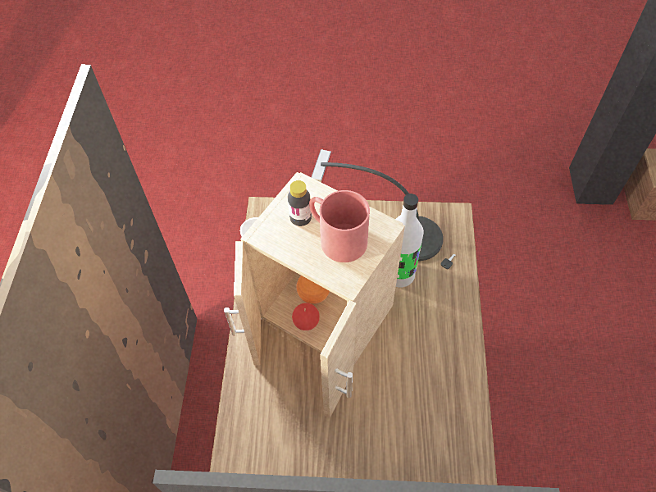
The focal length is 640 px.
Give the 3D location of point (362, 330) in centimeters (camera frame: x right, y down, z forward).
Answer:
(7.3, 17.6, 133.8)

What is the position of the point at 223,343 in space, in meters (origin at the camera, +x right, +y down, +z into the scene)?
(-0.377, 0.353, 2.301)

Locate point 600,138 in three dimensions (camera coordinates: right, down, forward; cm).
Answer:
(101.3, -39.8, 237.3)

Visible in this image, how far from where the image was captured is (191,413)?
2165 mm

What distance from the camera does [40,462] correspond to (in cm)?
118.2

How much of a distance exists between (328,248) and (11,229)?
6.276 ft

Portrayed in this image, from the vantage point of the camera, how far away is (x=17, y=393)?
1.09 meters

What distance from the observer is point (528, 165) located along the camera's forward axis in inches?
107.43

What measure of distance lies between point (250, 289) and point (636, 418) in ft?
5.02

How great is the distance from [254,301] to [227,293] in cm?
106.5

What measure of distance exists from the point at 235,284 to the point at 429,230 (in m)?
0.62

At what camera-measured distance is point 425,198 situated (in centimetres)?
264.2

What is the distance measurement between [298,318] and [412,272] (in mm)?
293

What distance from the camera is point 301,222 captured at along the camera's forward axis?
1225 mm

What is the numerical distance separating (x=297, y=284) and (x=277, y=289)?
5.0 centimetres

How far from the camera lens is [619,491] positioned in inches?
79.09

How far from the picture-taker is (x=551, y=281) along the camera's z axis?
2.42m

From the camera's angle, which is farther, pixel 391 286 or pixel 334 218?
pixel 391 286

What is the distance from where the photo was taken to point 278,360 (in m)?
1.44

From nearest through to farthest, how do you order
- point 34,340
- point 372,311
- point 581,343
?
point 34,340 < point 372,311 < point 581,343

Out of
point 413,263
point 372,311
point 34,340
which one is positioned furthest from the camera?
point 413,263

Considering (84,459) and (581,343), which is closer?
(84,459)
